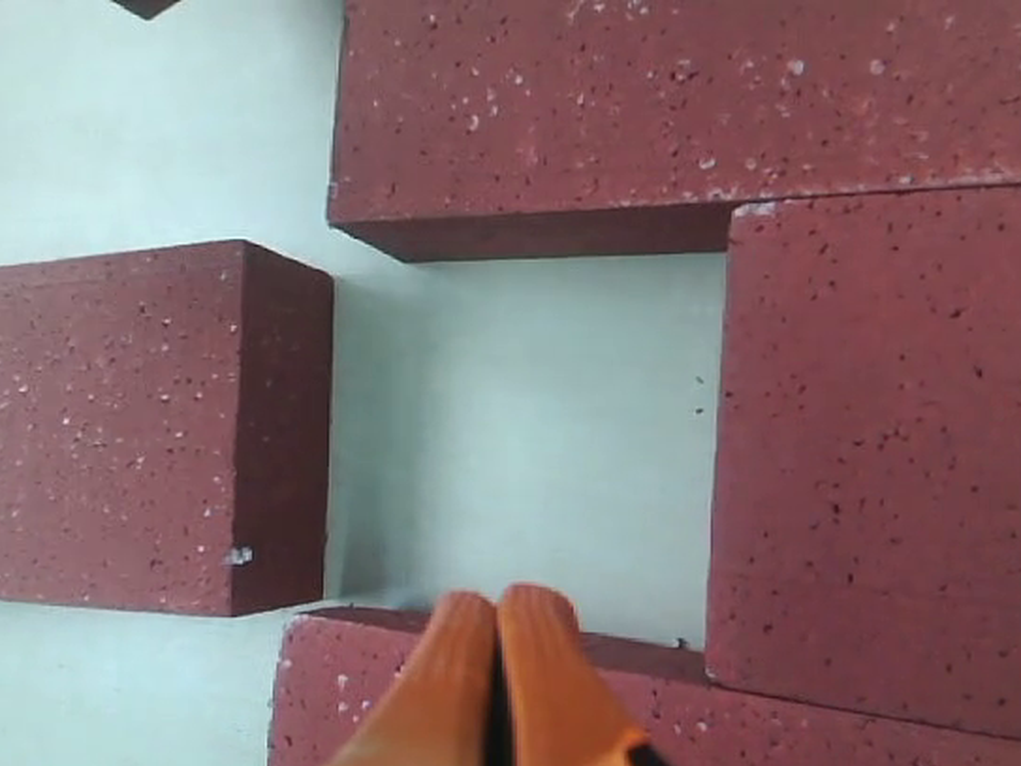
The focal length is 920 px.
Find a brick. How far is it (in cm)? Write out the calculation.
Pixel: (117, 413)
Endpoints: (119, 255), (119, 606)
Size in pixels = 606 - 255 = 351 px
Real size ≈ 11.5 cm
Depth = focal length × real size / size in pixels = 920 × 11.5 / 351 = 30.1 cm
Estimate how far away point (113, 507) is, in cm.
30.2
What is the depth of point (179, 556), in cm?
29.5
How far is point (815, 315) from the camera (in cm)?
22.2
